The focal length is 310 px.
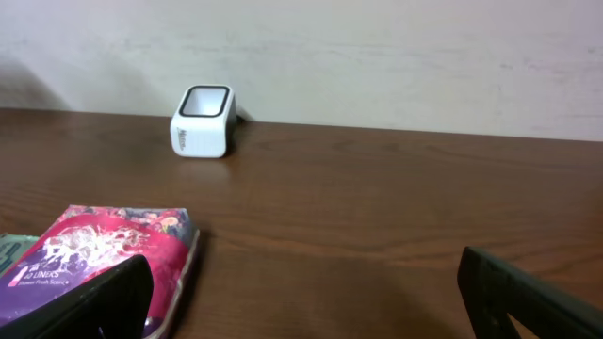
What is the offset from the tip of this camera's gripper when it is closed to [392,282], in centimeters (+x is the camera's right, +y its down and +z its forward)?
(9.0, 7.5, 19.8)

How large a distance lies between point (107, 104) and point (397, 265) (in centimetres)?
66.0

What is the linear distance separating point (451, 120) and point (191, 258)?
1.725 ft

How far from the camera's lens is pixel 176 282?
249 millimetres

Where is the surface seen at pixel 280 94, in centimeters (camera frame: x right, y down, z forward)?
(-3.6, -14.4, 59.9)

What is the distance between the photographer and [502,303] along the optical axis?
7.7cm

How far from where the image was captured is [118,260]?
0.230m

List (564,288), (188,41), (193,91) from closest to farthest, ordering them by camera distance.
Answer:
(564,288)
(193,91)
(188,41)

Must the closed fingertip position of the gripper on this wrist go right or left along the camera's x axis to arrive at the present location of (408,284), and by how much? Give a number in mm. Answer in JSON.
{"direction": "right", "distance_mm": 105}

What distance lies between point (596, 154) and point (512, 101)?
0.160 metres

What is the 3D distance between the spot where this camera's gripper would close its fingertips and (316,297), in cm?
20.2

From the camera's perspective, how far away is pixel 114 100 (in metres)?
0.648

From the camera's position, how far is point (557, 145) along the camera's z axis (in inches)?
21.51

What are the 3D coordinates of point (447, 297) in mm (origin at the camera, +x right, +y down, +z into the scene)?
(136, 119, 279)

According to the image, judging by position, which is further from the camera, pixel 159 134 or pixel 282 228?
pixel 159 134

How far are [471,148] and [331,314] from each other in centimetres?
42.1

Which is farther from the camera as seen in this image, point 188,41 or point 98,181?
point 188,41

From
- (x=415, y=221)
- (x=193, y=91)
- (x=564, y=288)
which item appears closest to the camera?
(x=564, y=288)

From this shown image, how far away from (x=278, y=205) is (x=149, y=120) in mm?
402

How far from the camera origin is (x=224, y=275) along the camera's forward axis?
29.8 cm

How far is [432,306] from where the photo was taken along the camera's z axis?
0.271 metres

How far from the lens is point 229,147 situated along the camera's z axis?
0.527m

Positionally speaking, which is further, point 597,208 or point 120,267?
point 597,208

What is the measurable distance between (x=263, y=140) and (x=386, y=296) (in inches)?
13.79

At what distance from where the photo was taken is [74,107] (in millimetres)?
669

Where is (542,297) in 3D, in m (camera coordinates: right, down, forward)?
(0.053, 0.028, 0.066)

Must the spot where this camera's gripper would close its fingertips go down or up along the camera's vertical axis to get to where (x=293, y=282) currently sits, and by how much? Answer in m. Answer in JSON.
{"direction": "down", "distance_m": 0.075}
